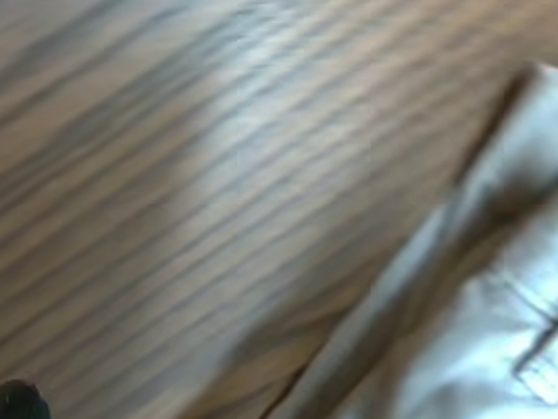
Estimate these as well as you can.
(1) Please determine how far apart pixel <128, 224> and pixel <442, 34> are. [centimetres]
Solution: about 10.6 centimetres
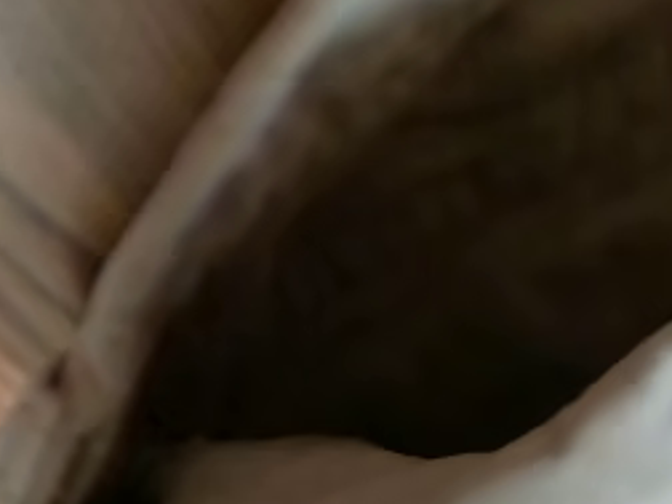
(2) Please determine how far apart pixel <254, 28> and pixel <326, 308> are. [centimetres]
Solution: about 5.2 centimetres
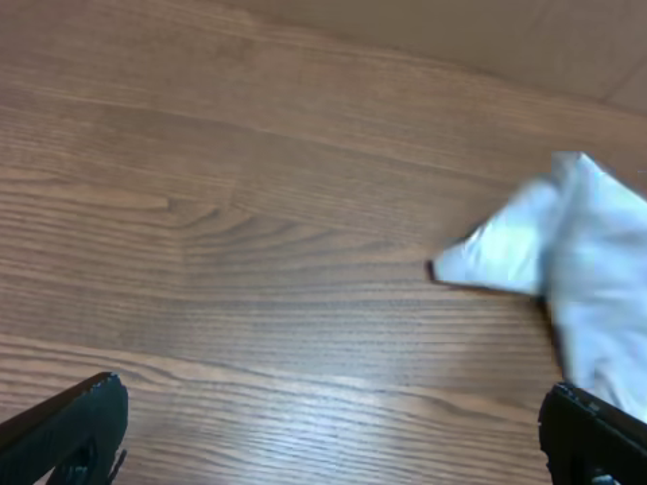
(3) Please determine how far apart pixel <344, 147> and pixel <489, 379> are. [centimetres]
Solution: about 23.5 centimetres
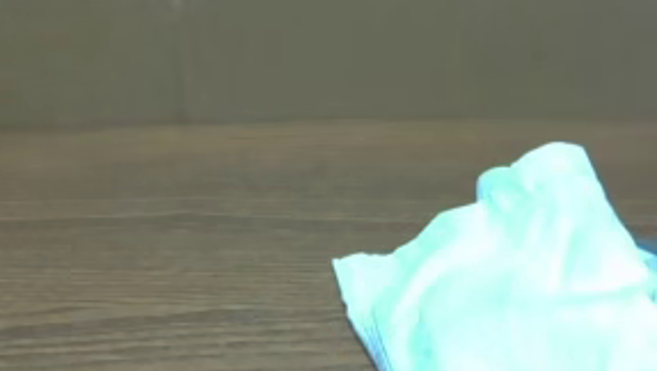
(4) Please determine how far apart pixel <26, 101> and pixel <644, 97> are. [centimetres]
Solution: about 50.8 centimetres
